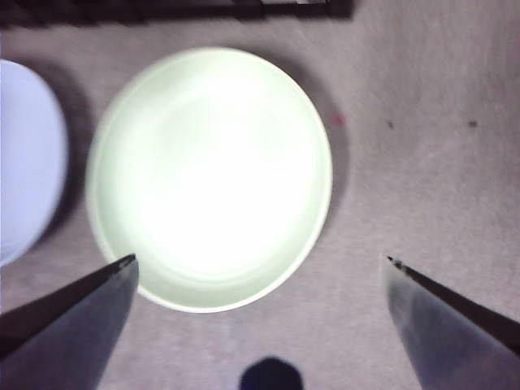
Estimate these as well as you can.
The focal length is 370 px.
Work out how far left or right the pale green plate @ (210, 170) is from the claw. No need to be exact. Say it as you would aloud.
Five centimetres to the left.
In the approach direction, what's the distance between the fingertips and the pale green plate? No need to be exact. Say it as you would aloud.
Seventeen centimetres.
